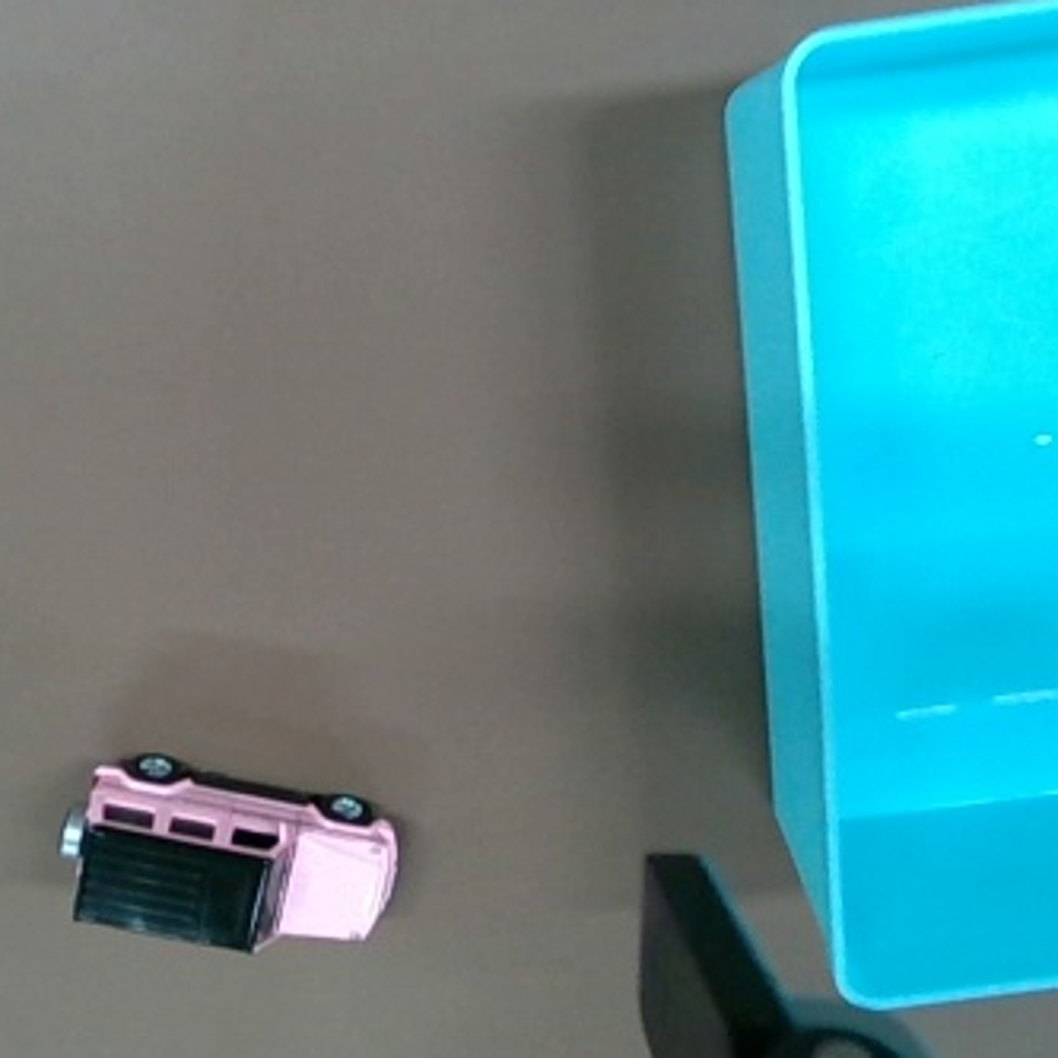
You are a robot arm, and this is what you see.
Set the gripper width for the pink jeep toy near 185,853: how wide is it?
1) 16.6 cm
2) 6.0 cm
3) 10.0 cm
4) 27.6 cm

2

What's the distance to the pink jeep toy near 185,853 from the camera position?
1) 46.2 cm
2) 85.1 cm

1

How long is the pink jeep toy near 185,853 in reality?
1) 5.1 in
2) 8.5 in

1

